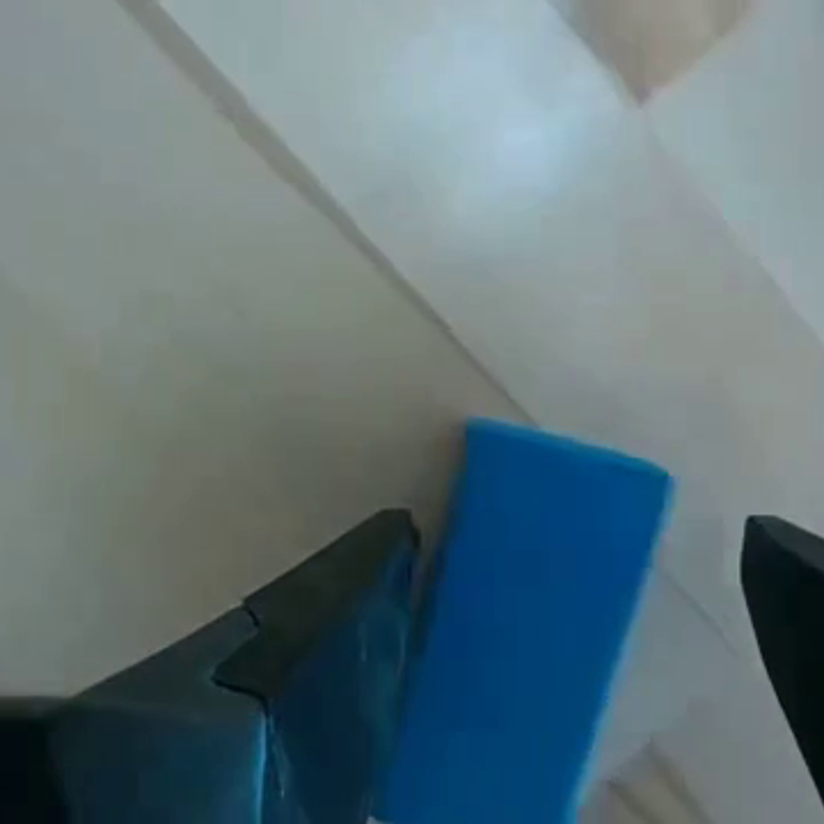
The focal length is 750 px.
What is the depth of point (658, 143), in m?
0.115
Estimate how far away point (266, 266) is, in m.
0.110
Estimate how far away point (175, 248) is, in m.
0.109
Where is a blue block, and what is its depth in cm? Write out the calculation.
Location: (557, 516)
Edge pixels: (432, 619), (617, 662)
Apparent size = sqrt((617 - 432)^2 + (662 - 619)^2) = 190 px
Real size ≈ 2.8 cm
Depth = focal length * real size / apparent size = 750 * 2.8 / 190 = 11.1 cm
